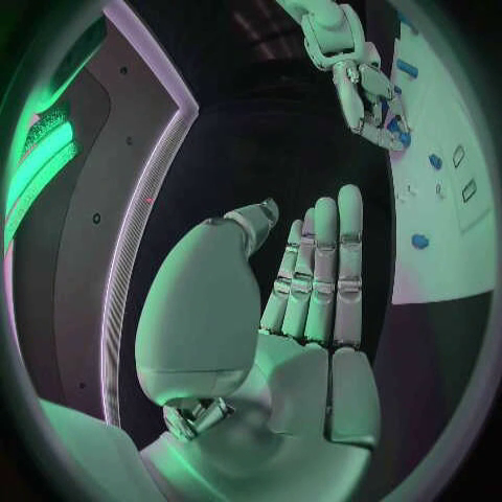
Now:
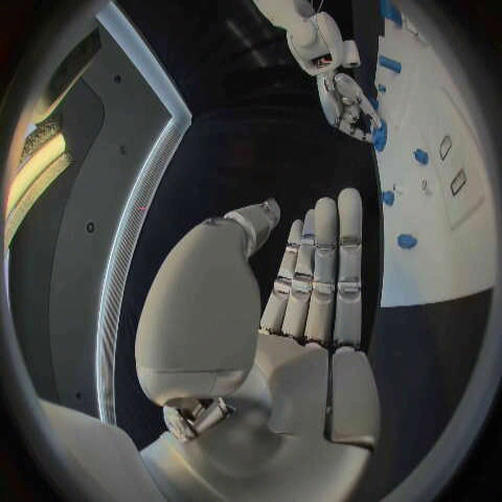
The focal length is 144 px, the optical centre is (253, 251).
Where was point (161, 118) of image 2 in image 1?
[168, 109]
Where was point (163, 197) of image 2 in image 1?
[170, 187]
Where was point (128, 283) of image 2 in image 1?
[134, 273]
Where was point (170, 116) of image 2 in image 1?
[177, 107]
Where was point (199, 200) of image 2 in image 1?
[207, 191]
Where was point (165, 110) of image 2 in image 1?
[172, 101]
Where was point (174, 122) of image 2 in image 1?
[181, 114]
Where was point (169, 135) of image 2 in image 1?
[176, 126]
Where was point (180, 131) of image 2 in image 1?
[187, 122]
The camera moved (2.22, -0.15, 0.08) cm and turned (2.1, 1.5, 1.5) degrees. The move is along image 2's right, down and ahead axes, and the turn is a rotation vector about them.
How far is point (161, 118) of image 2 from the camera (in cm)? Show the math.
Same point in image 1: (168, 109)
Lens distortion: too large to triangulate
Estimated depth ≈ 98.9 cm
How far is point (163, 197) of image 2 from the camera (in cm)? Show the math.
Same point in image 1: (170, 187)
Lens distortion: too large to triangulate
Estimated depth ≈ 98.5 cm
